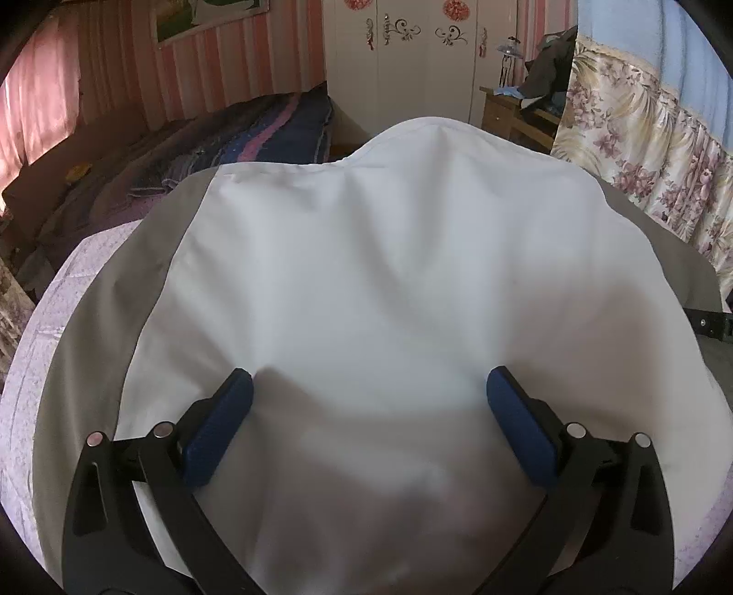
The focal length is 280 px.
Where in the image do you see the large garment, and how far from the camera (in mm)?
(367, 256), 138 mm

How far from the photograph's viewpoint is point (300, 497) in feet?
0.254

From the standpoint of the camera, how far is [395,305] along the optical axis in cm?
12.5

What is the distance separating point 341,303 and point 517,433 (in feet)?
0.291

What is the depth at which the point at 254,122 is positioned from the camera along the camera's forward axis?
1.303m

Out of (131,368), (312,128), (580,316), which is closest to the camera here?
(131,368)

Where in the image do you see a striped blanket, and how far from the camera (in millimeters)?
[257, 128], 1196 millimeters

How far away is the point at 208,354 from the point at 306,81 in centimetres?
294.7

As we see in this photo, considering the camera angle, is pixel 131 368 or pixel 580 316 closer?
pixel 131 368

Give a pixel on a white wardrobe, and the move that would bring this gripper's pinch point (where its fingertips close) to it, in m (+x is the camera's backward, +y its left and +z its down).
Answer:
[412,60], offset (-1.484, -0.354, -1.840)

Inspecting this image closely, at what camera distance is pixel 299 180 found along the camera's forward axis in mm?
178

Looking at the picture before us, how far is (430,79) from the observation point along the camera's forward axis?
1.734m

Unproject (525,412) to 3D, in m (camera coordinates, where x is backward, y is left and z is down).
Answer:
(-0.074, -0.050, 0.038)

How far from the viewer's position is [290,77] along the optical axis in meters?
2.073

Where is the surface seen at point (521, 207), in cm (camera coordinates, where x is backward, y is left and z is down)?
(-16.0, -10.1, -5.6)

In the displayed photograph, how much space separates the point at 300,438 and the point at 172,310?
8.7 centimetres

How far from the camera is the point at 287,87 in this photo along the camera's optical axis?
2.153m

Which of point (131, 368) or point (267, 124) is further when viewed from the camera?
point (267, 124)

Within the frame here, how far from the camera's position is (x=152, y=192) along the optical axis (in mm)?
898

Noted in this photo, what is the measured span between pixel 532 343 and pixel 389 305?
2.76 inches
